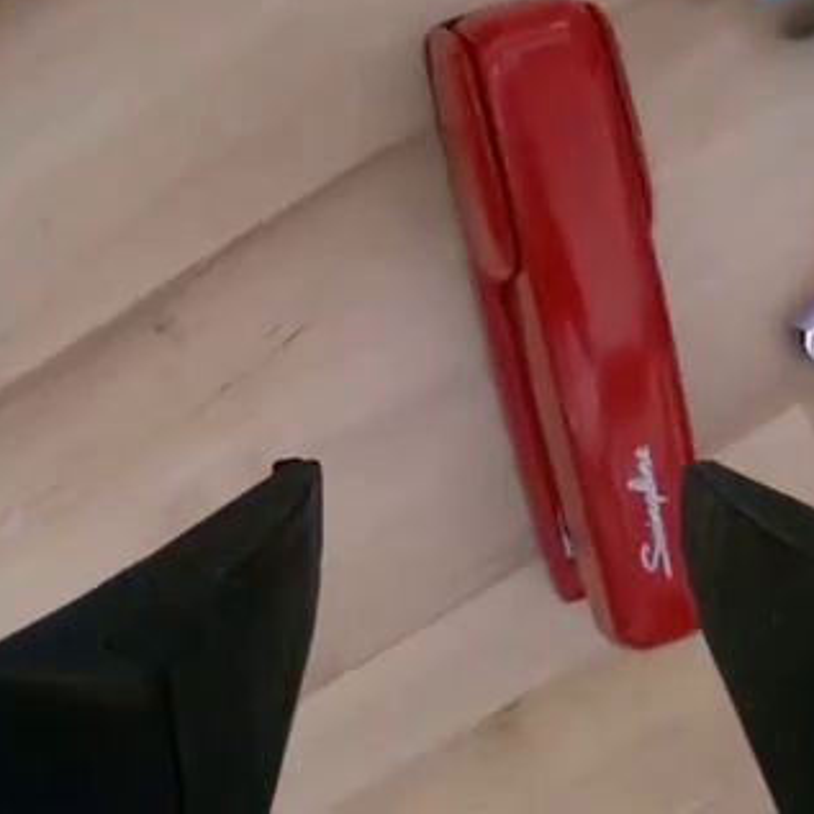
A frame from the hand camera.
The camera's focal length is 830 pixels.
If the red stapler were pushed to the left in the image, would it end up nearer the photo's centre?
yes

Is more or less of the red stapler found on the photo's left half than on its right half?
less

